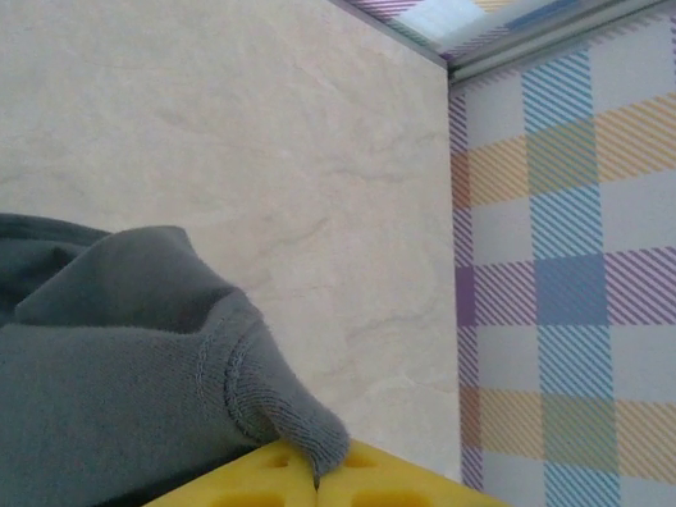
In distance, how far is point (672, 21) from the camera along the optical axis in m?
0.597

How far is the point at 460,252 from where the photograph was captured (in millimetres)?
762

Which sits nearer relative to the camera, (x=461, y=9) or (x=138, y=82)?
(x=138, y=82)

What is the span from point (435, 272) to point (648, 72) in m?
0.337

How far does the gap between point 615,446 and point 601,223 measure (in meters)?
0.266

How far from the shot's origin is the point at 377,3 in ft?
2.012

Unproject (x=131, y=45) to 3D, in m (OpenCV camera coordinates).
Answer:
(-0.160, -0.161, 0.385)

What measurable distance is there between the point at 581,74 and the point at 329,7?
1.113ft

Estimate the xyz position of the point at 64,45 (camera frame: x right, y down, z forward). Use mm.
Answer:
(-193, -147, 349)

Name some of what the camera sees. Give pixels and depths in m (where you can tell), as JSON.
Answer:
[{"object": "checked wall", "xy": [603, 283], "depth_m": 0.623}, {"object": "pale table", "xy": [231, 131], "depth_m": 0.444}, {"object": "inside-out t-shirt", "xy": [77, 387]}]

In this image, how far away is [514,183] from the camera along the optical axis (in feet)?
2.340

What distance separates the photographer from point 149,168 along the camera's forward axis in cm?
38.4

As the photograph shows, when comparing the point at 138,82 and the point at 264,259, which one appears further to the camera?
the point at 264,259

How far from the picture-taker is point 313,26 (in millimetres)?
534

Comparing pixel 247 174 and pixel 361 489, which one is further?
pixel 247 174

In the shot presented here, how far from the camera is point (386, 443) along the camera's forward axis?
21.52 inches

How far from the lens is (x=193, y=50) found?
16.75 inches

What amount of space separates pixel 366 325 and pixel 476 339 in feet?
0.840
